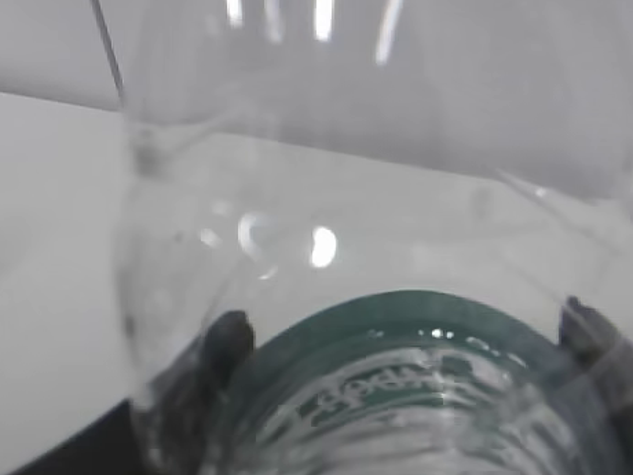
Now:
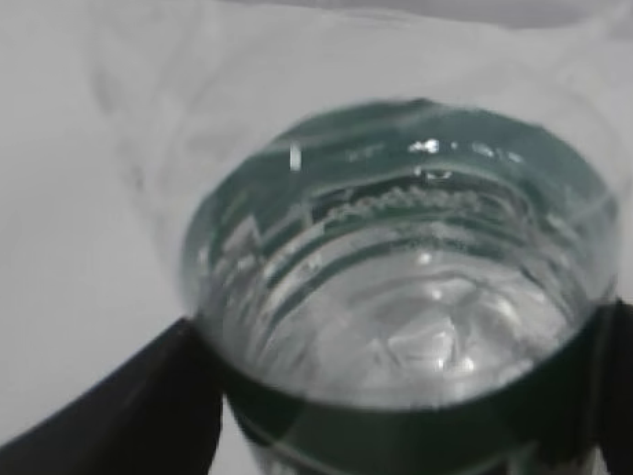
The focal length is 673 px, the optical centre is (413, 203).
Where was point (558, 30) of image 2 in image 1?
[595, 206]
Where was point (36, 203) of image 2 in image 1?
[116, 366]
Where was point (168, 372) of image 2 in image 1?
on the gripper
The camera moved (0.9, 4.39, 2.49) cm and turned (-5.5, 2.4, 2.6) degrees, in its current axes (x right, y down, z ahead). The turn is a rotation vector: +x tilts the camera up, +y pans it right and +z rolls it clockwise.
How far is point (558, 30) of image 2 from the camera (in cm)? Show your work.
Same point in image 1: (595, 206)
Lens distortion: small
Without the rotation = (595, 206) rotated by (5.5, -2.4, -2.6) degrees = (564, 134)
Shift in y = 134 - 30 = 104 px
Pixels from centre = 134 - 203 = -69 px
Depth = (focal length * move down - pixels from centre * move ahead) / shift = (673 * 4.39 - (-69) * 2.49) / 104 = (2954.47 - (-171.81)) / 104 = 3126.28 / 104 = 30.1 cm
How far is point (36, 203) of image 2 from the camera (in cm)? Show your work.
Same point in image 1: (116, 366)
Lens distortion: small
Without the rotation = (116, 366) rotated by (5.5, -2.4, -2.6) degrees = (94, 315)
Shift in y = 315 - 203 = 112 px
Pixels from centre = 315 - 203 = 112 px
Depth = (focal length * move down - pixels from centre * move ahead) / shift = (673 * 4.39 - 112 * 2.49) / 112 = (2954.47 - 278.88) / 112 = 2675.59 / 112 = 23.9 cm
